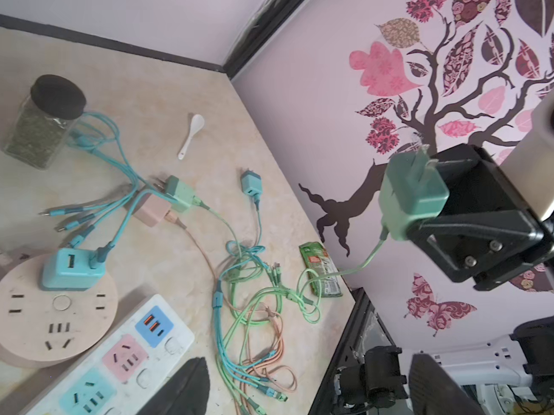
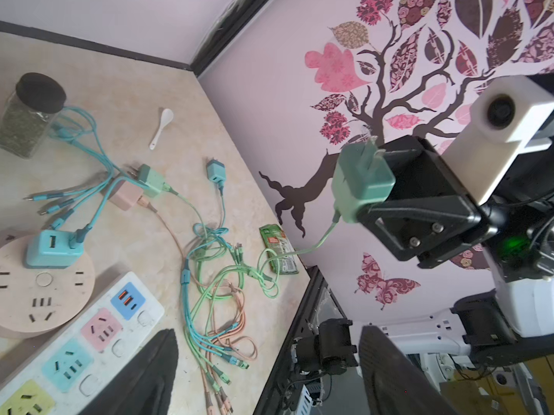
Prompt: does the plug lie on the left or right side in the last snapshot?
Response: right

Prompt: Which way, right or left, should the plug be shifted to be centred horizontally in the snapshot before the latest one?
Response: left

